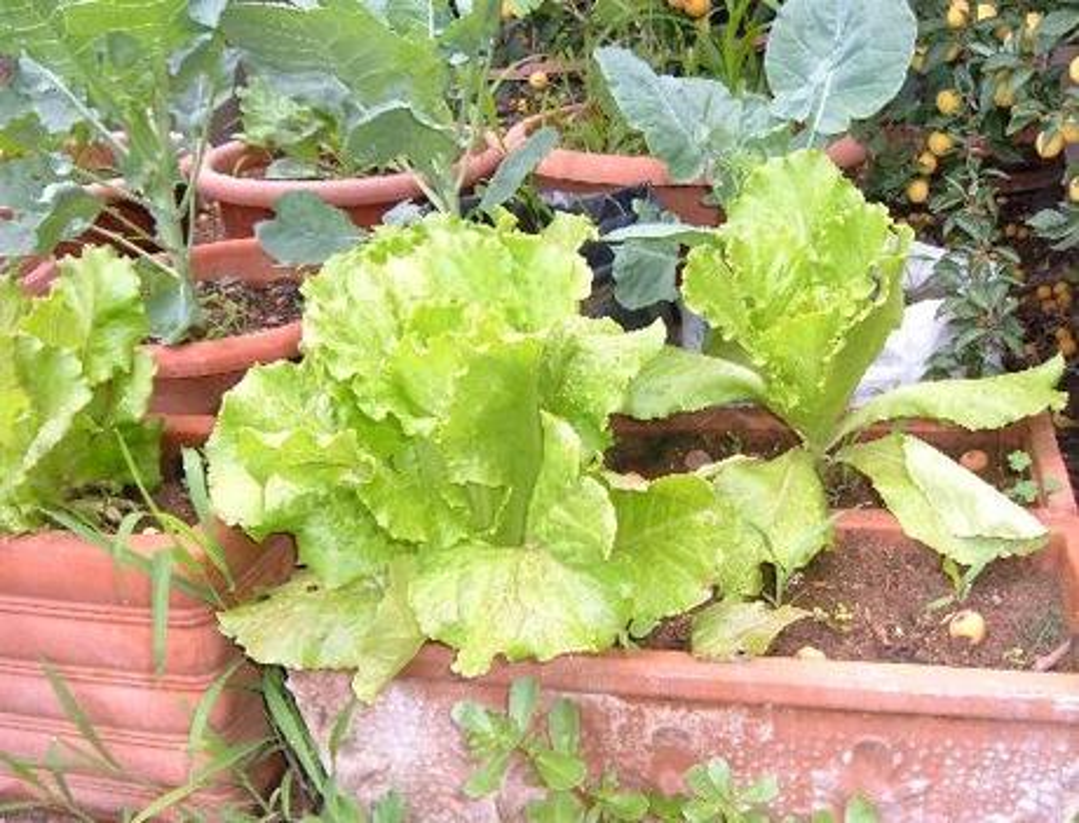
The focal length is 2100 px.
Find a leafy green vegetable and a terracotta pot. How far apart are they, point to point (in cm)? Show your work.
Leafy green vegetable: at (460, 456), depth: about 131.8 cm
Terracotta pot: at (639, 172), depth: about 179.5 cm
Offset across the image: about 26.8 cm
Depth offset = 179.5 - 131.8 = 47.7 cm
Straight-line distance = sqrt(offset across the image^2 + depth offset^2) = sqrt(26.8^2 + 47.7^2) = 54.7 cm
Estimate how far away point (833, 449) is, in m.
1.565
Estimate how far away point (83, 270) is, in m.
1.507
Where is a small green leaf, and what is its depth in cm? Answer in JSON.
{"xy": [740, 629], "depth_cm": 134.4}
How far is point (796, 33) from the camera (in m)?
1.602
